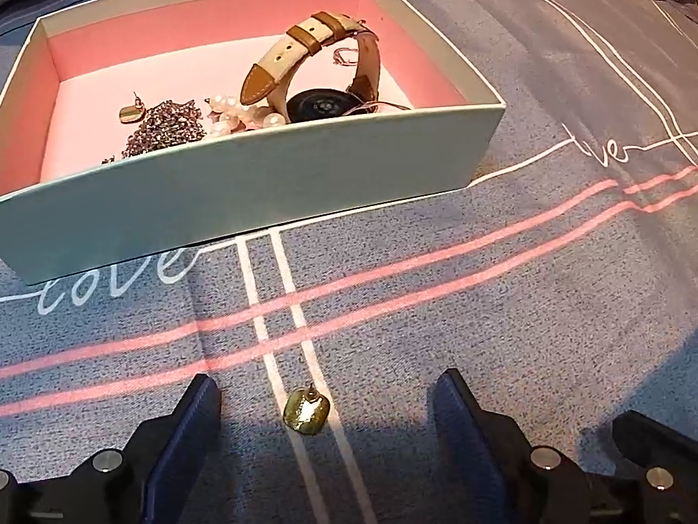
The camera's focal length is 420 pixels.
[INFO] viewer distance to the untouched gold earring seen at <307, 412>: 12.7 centimeters.
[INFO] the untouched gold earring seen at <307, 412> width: 1.4 centimeters.
